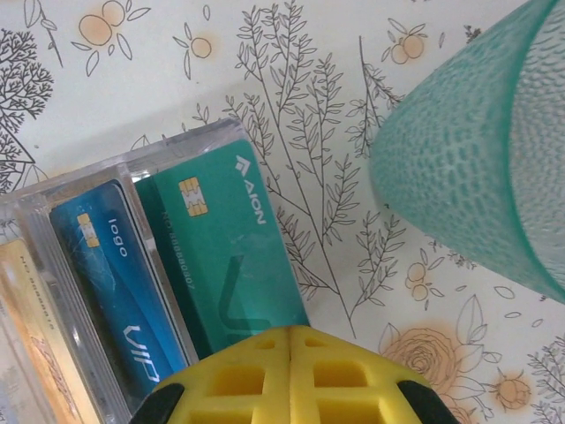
Operator: Suppose the picture is shown in a mirror. Does the cup @ <477, 150> then appear on the right?
Robot: no
Operator: If you stood in front of the camera facing into its lens, which hand would be on the side of the tray @ <132, 159>: right or left?
Robot: right
